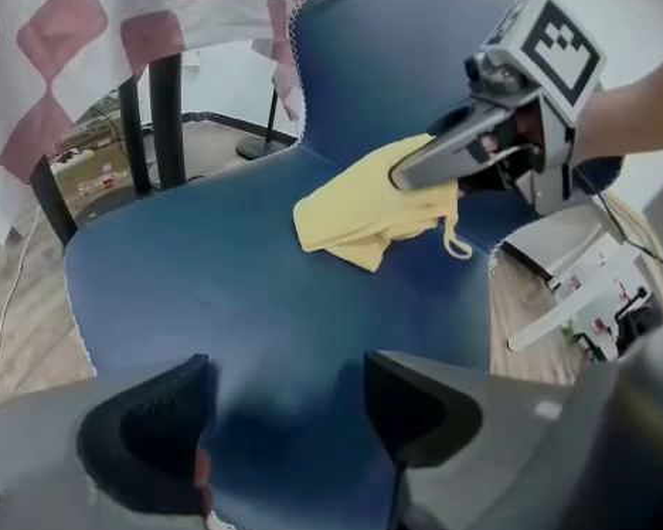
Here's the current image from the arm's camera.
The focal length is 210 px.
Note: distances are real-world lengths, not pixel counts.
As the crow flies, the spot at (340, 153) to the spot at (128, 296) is 13.7 inches.
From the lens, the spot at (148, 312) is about 4.3 inches away.
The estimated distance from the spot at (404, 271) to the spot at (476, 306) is 4.1 inches.
